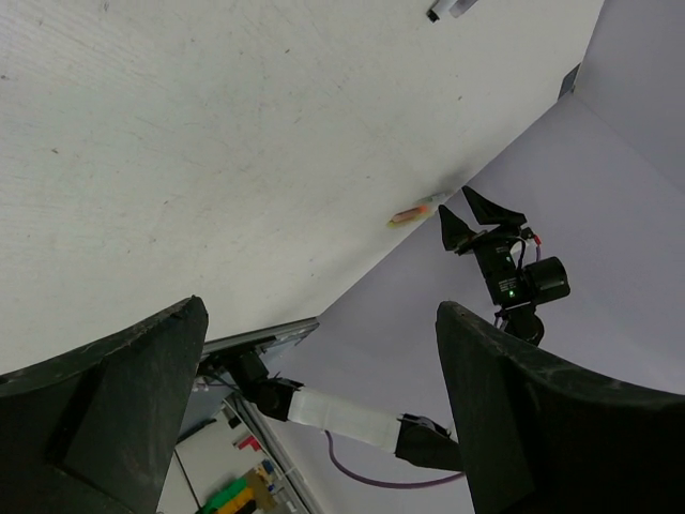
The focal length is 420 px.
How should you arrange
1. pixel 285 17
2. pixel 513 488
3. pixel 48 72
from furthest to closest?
pixel 285 17 > pixel 48 72 > pixel 513 488

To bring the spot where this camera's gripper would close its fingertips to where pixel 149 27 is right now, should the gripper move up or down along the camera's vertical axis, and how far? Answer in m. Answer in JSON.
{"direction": "up", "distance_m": 0.128}

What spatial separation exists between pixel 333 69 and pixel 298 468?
3.246 feet

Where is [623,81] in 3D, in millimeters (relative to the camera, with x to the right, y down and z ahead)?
(451, -280, 649)

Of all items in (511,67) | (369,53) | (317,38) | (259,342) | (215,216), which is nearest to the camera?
(317,38)

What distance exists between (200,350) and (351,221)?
47.5cm

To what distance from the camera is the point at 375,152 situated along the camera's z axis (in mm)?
470

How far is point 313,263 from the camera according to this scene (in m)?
0.656

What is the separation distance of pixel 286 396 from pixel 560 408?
718 millimetres

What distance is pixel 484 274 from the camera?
719mm

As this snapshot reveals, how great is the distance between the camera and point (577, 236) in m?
0.830

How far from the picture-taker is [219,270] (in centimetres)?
46.3

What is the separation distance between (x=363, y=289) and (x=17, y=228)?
2.634 ft

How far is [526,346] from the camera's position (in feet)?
0.323

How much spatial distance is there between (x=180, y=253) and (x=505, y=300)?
0.530m

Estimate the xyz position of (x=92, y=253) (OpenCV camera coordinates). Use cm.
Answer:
(-17.6, -0.6, 30.4)

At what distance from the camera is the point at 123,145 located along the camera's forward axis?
0.244 m

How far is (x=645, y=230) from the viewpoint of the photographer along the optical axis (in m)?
0.785

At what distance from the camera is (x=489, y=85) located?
1.695 feet

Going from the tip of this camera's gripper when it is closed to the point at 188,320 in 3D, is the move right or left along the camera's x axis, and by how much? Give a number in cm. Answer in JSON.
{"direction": "left", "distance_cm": 4.1}

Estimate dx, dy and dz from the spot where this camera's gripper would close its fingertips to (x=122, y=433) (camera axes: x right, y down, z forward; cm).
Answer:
(-4.2, 2.2, -5.6)

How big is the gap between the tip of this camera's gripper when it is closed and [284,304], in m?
0.596

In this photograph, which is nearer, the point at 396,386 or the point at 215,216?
the point at 215,216

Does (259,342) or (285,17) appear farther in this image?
(259,342)

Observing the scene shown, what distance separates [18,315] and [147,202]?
0.130m

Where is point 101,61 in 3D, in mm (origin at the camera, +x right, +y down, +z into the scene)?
(-110, -94, 197)

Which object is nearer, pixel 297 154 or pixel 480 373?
pixel 480 373
